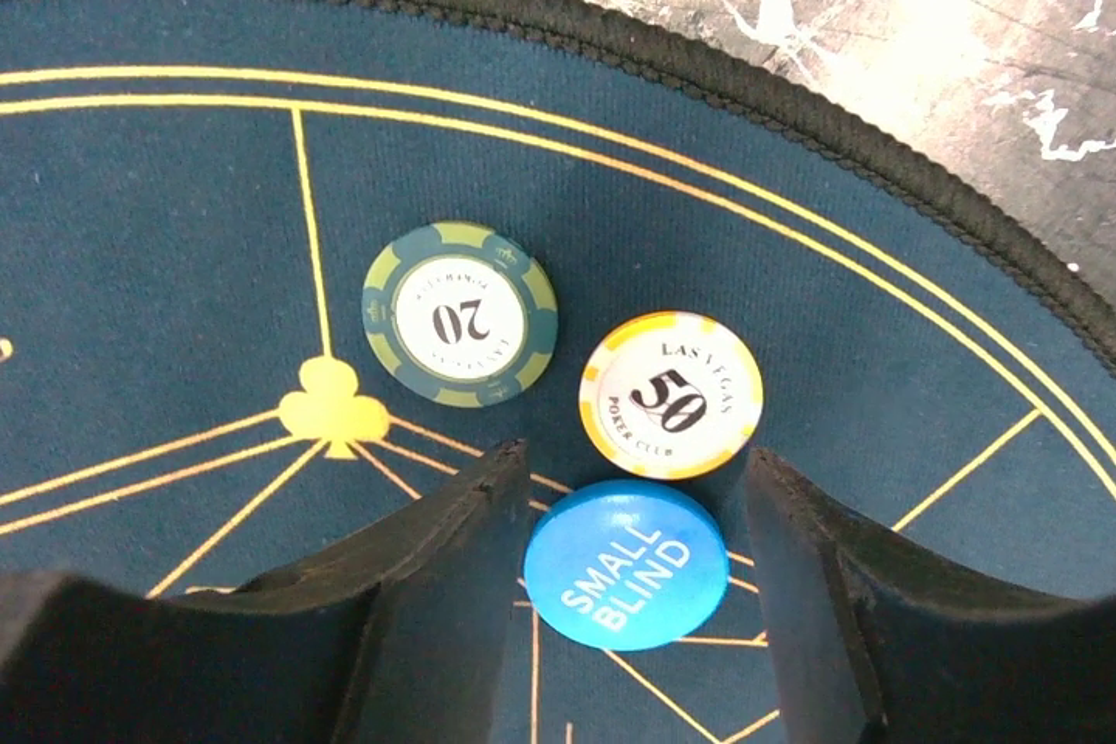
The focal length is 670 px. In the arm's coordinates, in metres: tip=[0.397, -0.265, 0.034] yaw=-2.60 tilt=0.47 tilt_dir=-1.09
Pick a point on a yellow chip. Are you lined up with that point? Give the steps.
Yellow chip: at (670, 396)
Where the gripper would land: (634, 450)
Error right in the picture ≈ 0.008 m
Error up in the picture ≈ 0.014 m
Picture right, in the arm's axes = (cos(yaw), sin(yaw)) = (cos(-2.60), sin(-2.60)) = (-0.857, -0.516)
Picture up, in the arm's axes = (-sin(yaw), cos(yaw)) = (0.516, -0.857)
Move = error right · picture right + error up · picture up = 0.008 · (-0.857, -0.516) + 0.014 · (0.516, -0.857) = (0.000, -0.016) m
New position = tip + move = (0.397, -0.265) + (0.000, -0.016) = (0.397, -0.281) m
Length of the move = √(0.000² + (-0.016)²) = 0.016 m
Lined up (within 0.02 m)? 0.016 < 0.02, so yes
